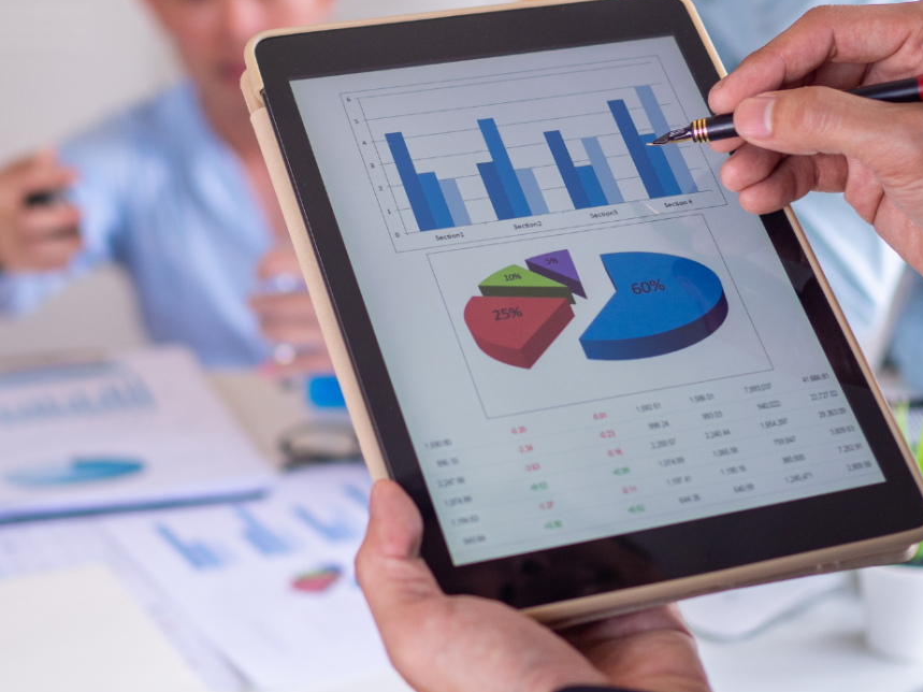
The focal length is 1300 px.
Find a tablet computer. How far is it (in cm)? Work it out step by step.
Position in the image: (572, 308)
Opposite edges: (330, 28), (804, 572)
Size in the image = √((804 - 330)² + (572 - 28)²) = 722 px
Real size ≈ 25.8 cm
Distance from the camera = focal length × real size / size in the image = 1300 × 25.8 / 722 = 46.5 cm
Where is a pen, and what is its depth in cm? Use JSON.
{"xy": [907, 92], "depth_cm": 48.0}
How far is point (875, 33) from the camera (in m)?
0.523
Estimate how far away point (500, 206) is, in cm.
47.9
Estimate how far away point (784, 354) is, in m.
0.474
